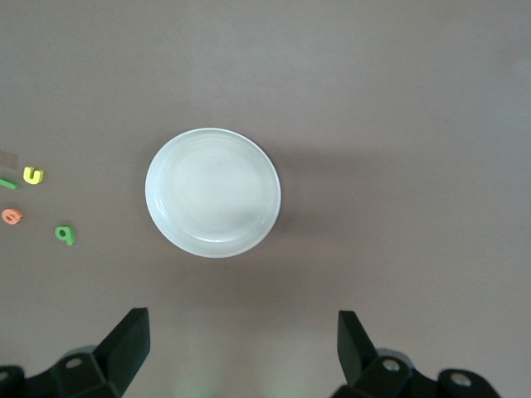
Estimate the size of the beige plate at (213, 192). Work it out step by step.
Physical size ≈ 19.9 cm
Opposite edges: (145, 193), (280, 193)
Size in pixels = 280 - 145 = 135 px
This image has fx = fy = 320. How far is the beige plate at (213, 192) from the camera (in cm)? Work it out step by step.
Depth = focal length × physical size / size in pixels = 320 × 19.9 / 135 = 47.2 cm
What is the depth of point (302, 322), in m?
0.56
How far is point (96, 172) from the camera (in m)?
0.49
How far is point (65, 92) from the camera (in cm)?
45.5
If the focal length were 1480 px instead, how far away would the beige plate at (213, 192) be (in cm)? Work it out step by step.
Depth = focal length × physical size / size in pixels = 1480 × 19.9 / 135 = 218.2 cm
